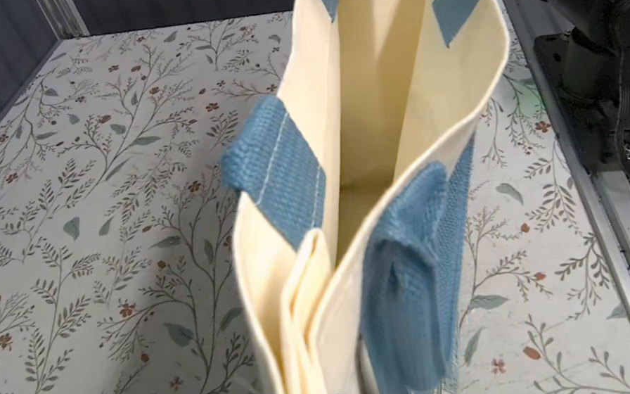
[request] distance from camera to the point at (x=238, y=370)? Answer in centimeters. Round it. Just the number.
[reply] 37
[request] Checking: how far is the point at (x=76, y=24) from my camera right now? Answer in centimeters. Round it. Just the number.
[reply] 80
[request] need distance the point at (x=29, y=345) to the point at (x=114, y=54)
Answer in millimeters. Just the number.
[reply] 445
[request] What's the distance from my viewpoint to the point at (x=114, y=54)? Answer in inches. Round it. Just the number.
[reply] 28
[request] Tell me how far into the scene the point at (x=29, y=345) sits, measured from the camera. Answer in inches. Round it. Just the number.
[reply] 16
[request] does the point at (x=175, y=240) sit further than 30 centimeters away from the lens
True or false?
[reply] true
